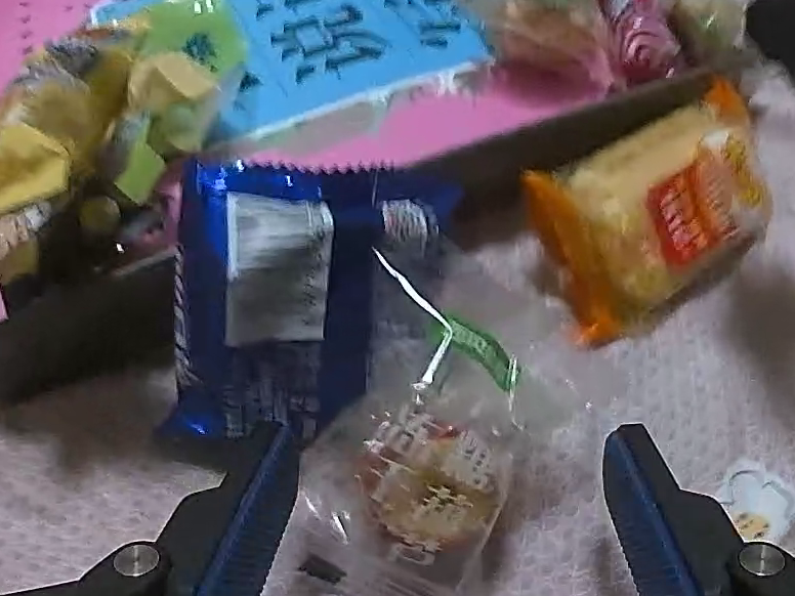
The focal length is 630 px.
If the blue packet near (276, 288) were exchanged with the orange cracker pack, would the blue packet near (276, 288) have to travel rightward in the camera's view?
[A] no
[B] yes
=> B
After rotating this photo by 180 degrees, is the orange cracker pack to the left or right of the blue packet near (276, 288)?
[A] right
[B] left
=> B
